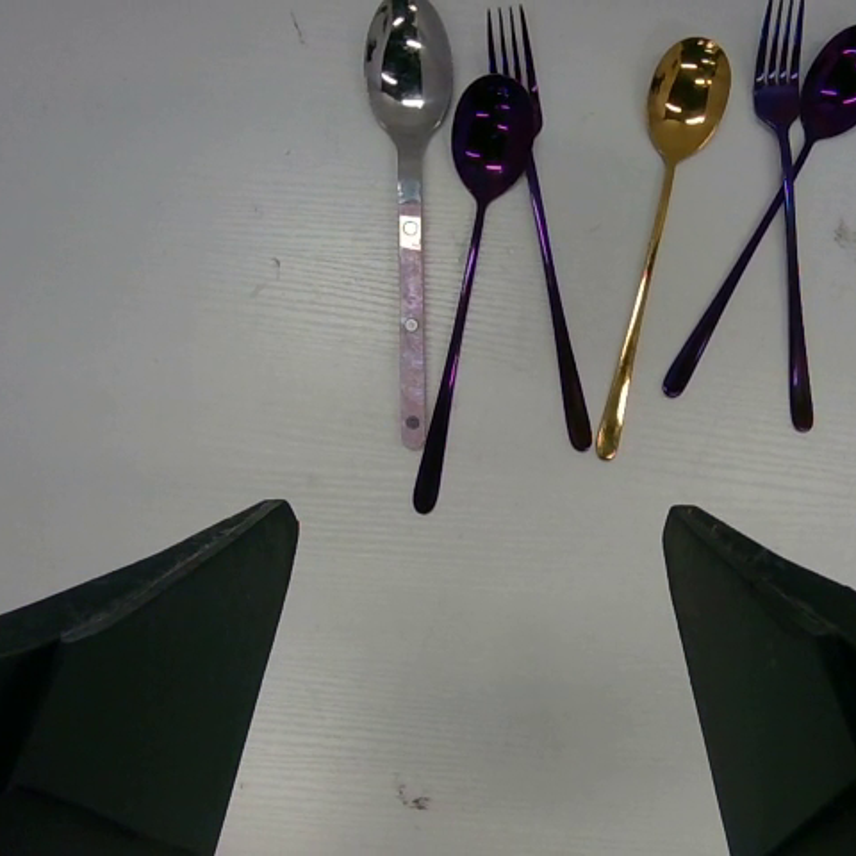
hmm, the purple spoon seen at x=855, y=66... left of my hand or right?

For the purple spoon seen at x=855, y=66, it's right.

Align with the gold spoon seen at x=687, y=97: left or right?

The gold spoon seen at x=687, y=97? right.

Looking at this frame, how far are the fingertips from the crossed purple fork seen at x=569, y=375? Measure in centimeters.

About 20.1 centimeters.

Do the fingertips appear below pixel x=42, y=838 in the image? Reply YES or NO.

NO.

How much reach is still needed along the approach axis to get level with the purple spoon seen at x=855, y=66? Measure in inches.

10.6 inches in the pointing direction.

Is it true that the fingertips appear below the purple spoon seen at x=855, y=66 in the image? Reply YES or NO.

YES.

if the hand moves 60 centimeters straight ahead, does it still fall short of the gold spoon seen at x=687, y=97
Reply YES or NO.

NO

